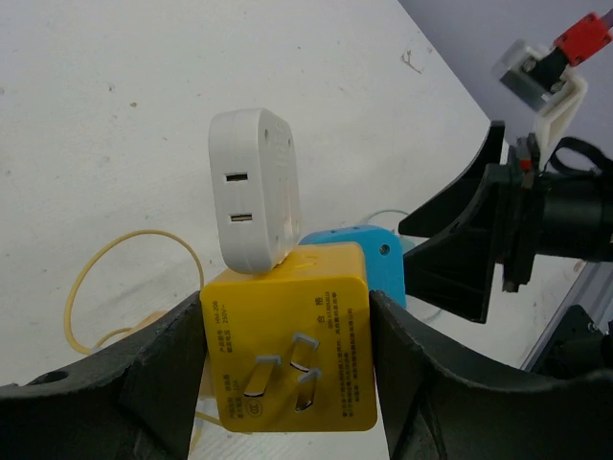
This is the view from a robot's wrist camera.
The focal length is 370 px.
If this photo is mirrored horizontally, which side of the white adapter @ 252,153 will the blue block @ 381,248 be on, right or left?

left

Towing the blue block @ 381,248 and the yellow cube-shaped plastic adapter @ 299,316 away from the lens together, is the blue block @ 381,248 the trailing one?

no

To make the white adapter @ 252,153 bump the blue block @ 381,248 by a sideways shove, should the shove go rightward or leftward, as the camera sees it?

rightward

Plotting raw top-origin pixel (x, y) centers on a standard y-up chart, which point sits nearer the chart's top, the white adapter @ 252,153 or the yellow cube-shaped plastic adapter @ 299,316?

the yellow cube-shaped plastic adapter

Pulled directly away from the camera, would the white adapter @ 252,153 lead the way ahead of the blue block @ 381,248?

no

